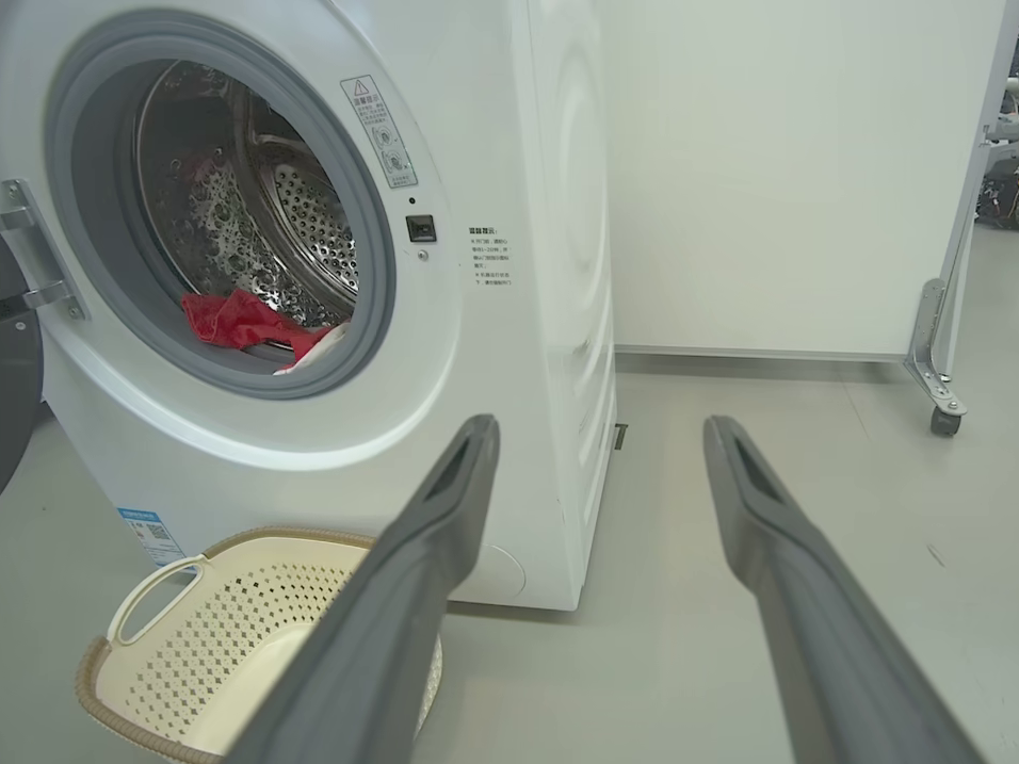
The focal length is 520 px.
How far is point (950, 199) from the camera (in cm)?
90.4
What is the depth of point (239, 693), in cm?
60.4
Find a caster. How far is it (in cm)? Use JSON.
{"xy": [943, 422], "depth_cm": 93.6}
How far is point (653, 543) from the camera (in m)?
0.778
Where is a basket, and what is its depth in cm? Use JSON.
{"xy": [171, 683], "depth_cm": 54.6}
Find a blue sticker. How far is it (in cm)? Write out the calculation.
Location: (142, 520)
Opposite edges: (136, 510), (171, 561)
Size in pixels = sqrt((171 - 136)^2 + (561 - 510)^2) = 62 px
True size: about 8.7 cm
Distance from the camera = focal length * true size / size in pixels = 520 * 8.7 / 62 = 73.0 cm
